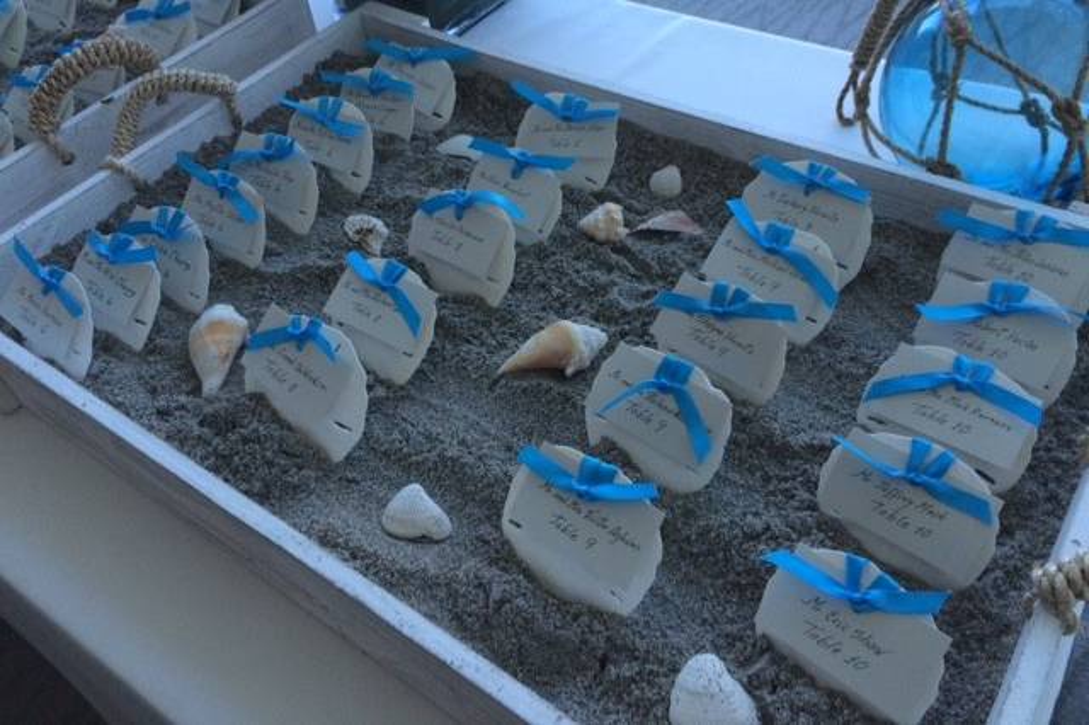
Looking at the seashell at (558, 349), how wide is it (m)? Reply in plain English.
To grasp the seashell at (558, 349), the gripper must open about 0.026 meters.
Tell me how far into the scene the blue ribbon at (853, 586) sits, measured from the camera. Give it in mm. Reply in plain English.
Along the camera's viewing axis, the blue ribbon at (853, 586) is 582 millimeters out.
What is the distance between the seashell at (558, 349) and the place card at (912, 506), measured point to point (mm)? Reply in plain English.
The seashell at (558, 349) and the place card at (912, 506) sit about 190 millimeters from each other.
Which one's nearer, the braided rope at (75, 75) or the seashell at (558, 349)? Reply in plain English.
Out of the braided rope at (75, 75) and the seashell at (558, 349), closest to the camera is the seashell.
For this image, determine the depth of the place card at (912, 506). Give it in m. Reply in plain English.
Seen from the camera, the place card at (912, 506) lies at a depth of 0.614 meters.
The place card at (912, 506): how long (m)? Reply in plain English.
From one end to the other, the place card at (912, 506) is roughly 0.080 meters.
